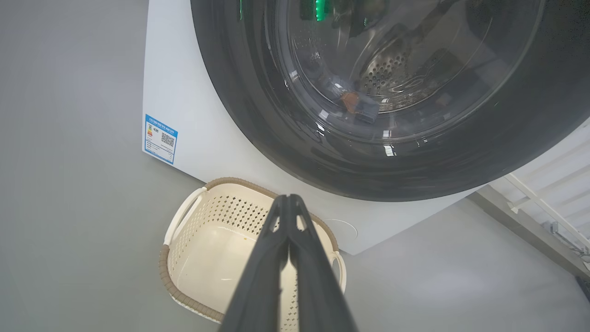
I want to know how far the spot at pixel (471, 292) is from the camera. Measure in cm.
75.3 centimeters
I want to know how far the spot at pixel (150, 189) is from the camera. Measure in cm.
47.7 centimeters
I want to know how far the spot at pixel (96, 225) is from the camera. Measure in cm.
39.2 centimeters
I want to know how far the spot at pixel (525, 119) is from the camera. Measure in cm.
25.4 centimeters
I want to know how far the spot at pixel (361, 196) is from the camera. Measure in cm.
38.0 centimeters
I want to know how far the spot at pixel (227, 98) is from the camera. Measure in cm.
31.9 centimeters
